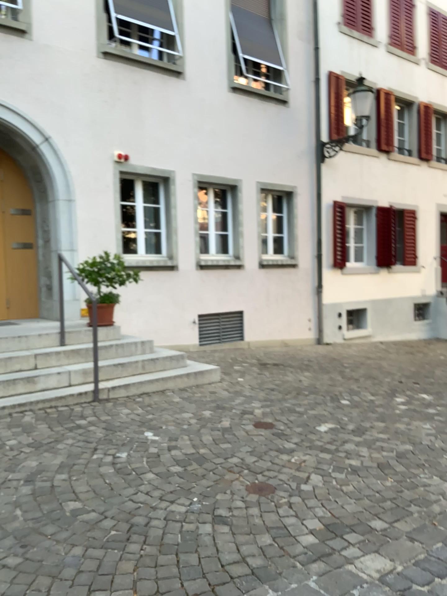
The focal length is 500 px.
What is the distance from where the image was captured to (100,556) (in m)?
2.39

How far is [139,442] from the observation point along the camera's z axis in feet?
12.8

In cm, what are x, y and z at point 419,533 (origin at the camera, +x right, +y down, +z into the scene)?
(106, 130, 269)

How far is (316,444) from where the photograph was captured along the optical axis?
3881 millimetres

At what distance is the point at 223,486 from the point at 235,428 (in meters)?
1.05

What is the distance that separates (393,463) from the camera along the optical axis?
3.64 meters

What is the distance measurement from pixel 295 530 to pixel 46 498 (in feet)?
4.76

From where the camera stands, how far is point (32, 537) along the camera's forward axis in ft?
8.26

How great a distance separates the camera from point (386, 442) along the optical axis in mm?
3900

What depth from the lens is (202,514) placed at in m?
2.80

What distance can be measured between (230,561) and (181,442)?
152cm

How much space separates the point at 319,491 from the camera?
3.16 meters

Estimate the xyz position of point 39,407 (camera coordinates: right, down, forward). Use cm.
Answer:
(-175, 111, 478)

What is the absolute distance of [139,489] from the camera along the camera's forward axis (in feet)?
10.1

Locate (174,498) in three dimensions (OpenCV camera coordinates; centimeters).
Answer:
(-29, 124, 299)
